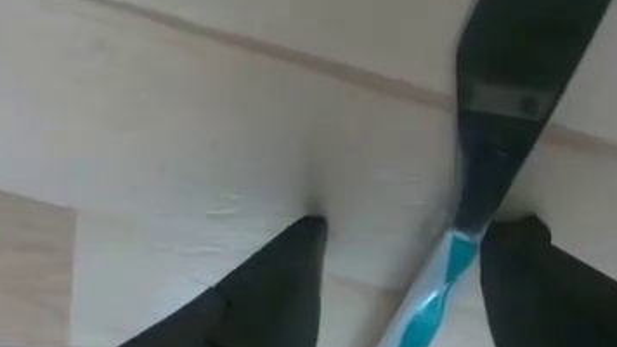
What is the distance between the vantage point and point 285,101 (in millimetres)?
88

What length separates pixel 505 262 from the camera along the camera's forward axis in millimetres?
90

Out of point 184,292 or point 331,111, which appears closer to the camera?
point 331,111

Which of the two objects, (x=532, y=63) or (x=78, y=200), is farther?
(x=78, y=200)

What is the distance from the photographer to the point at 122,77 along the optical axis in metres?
0.089

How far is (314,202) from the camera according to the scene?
0.097 m

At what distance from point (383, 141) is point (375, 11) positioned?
2.1 centimetres

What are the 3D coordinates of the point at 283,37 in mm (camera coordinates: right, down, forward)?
(-4, -20, 83)

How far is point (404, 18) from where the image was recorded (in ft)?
0.261

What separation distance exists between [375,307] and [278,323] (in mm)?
42

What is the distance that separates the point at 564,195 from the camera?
0.092m

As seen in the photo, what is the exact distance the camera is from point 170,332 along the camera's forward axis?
0.064m

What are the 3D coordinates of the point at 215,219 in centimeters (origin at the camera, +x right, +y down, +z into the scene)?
(-1.6, 0.8, 10.1)

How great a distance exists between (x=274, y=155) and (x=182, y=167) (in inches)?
0.63

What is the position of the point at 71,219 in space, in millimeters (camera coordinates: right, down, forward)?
(-42, 8, 104)

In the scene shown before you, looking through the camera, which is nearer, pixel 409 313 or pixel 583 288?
pixel 583 288

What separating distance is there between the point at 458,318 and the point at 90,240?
0.070 metres

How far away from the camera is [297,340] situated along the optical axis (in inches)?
3.21

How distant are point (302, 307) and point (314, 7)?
4.4 centimetres

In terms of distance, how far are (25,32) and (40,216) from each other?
1.35 inches

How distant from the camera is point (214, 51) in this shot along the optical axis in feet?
0.279
